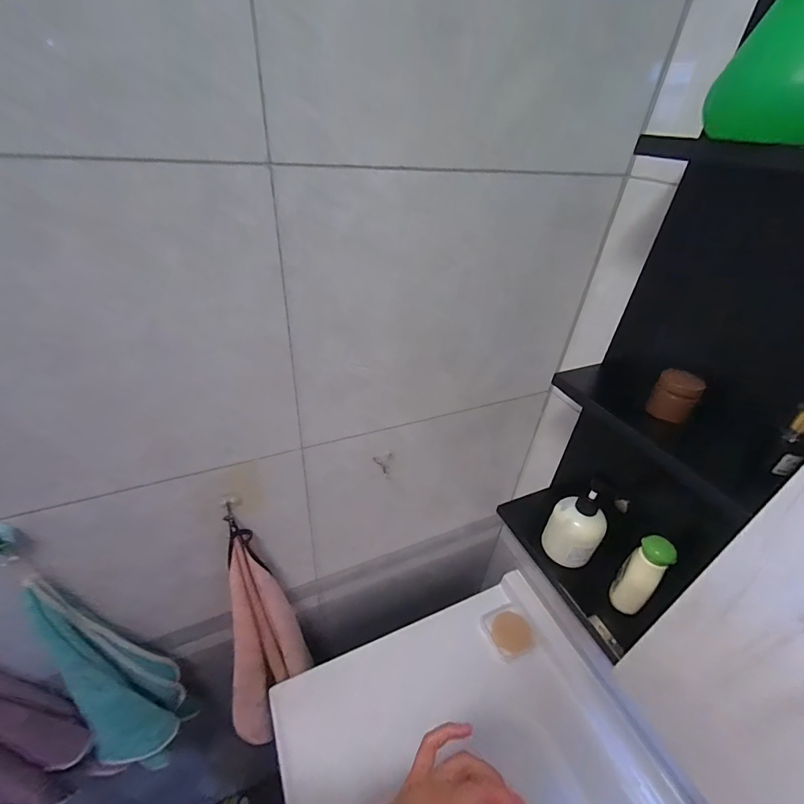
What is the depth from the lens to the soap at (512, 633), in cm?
72.5
